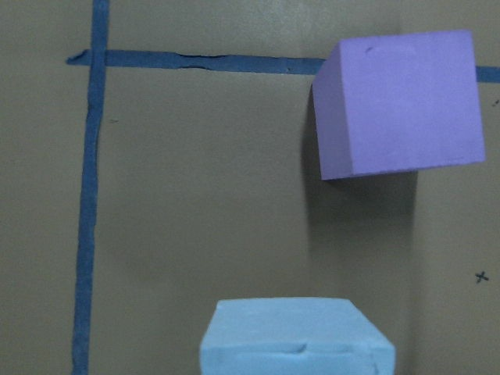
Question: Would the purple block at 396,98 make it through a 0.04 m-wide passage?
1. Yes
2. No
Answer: 2

